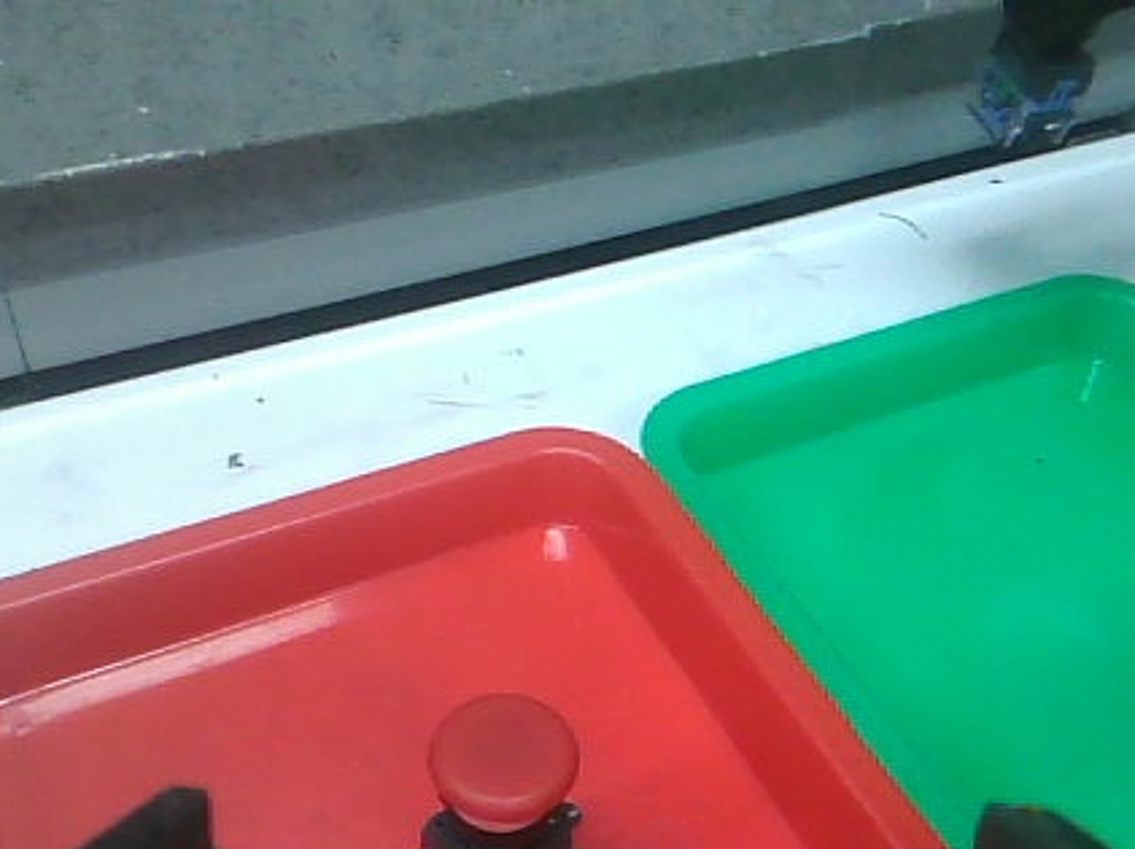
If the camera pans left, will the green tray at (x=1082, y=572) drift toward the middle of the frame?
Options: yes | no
no

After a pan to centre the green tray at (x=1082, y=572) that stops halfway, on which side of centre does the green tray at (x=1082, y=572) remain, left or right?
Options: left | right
right

